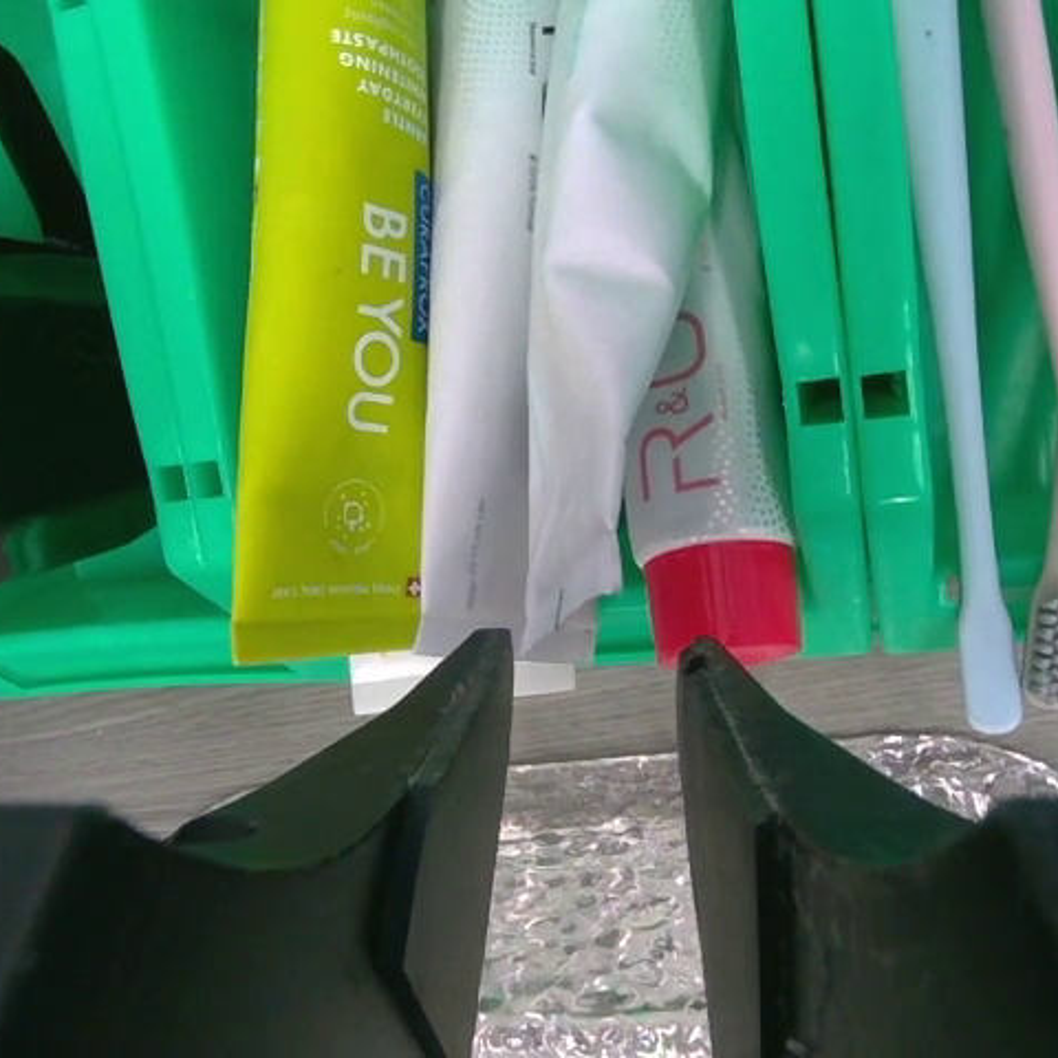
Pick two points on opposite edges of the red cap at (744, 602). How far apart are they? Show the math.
True span ≈ 2.6 cm
Endpoints: (651, 608), (798, 600)
Apparent span = √((798 - 651)² + (608 - 600)²) = 147 px
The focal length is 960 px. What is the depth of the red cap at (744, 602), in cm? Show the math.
Distance from the camera = focal length · true span / apparent span = 960 · 2.6 / 147 = 17.0 cm
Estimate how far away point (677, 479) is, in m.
0.168
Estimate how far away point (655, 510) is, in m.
0.169
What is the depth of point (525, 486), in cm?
17.1
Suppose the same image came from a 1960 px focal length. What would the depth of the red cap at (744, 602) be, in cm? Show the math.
Distance from the camera = focal length · true span / apparent span = 1960 · 2.6 / 147 = 34.7 cm
